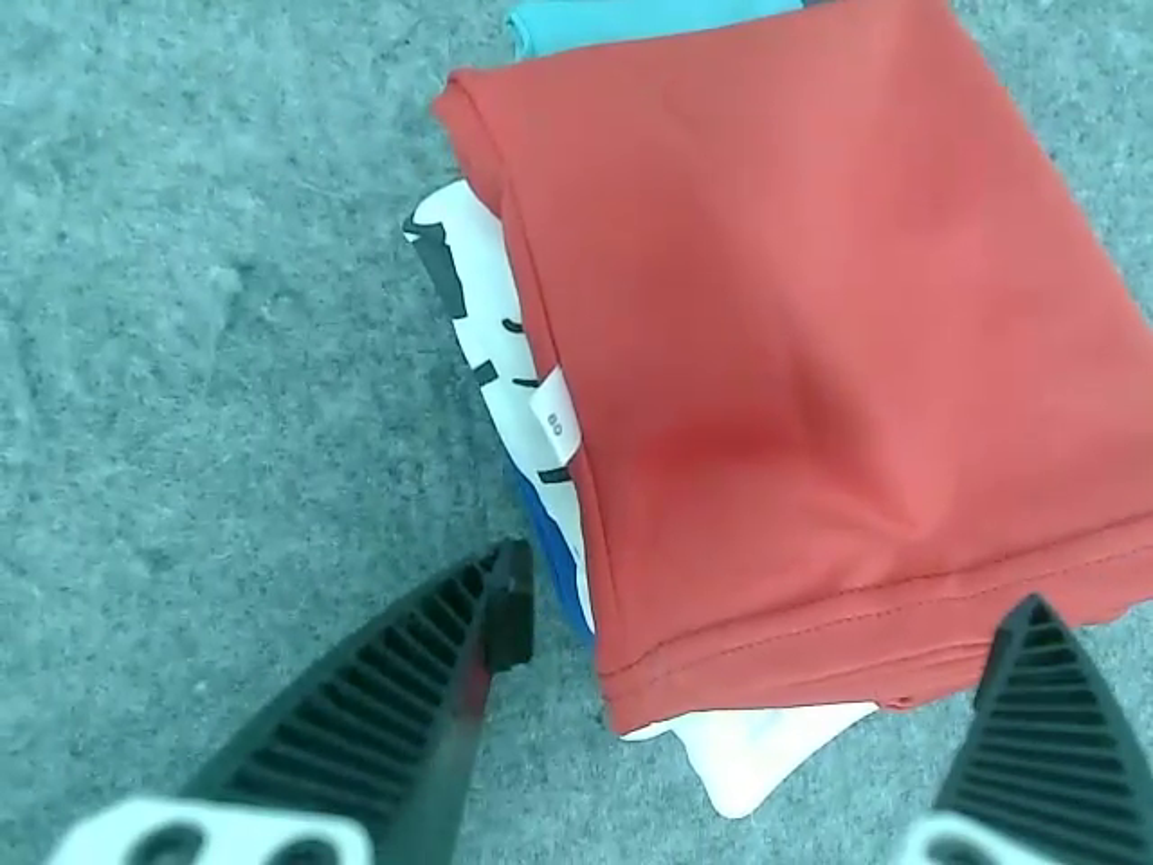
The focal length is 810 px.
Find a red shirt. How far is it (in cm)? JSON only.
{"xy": [811, 345], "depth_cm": 18.5}
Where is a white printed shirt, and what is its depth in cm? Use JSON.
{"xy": [483, 298], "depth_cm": 19.2}
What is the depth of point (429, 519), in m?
0.239
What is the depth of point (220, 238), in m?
0.227
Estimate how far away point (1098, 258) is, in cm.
19.5
